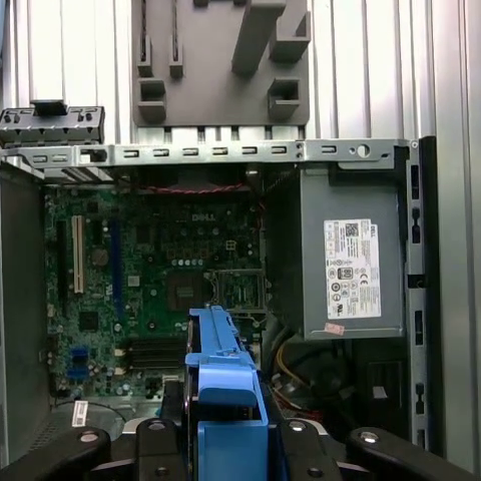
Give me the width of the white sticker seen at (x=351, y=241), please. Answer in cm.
4.3 cm
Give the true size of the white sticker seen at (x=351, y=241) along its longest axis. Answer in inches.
3.0 in
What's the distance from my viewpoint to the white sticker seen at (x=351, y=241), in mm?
311 mm
